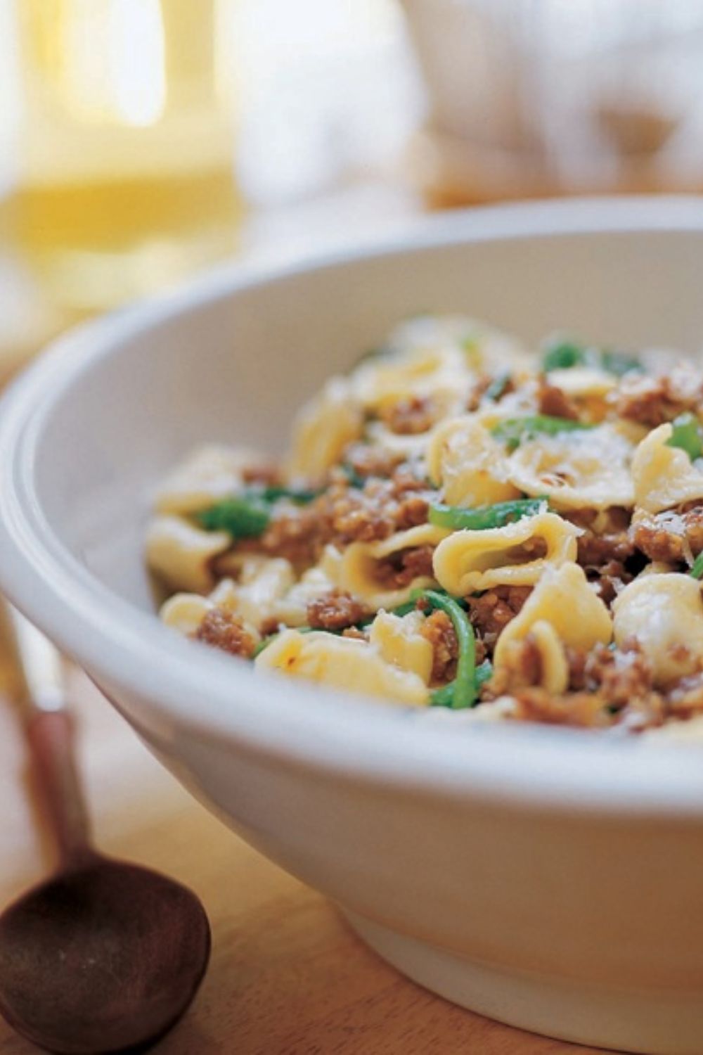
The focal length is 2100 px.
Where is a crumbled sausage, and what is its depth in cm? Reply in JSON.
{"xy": [441, 646], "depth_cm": 37.5}
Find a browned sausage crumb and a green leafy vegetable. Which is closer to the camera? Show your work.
Browned sausage crumb: pixel (561, 708), depth ≈ 33.3 cm
Green leafy vegetable: pixel (250, 510), depth ≈ 45.4 cm
Compare the depths: 33.3 < 45.4
Closer to the camera: browned sausage crumb
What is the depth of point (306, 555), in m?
0.44
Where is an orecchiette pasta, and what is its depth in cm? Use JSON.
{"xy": [342, 666], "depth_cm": 35.9}
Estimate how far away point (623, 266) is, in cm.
51.9
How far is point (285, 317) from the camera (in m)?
0.50
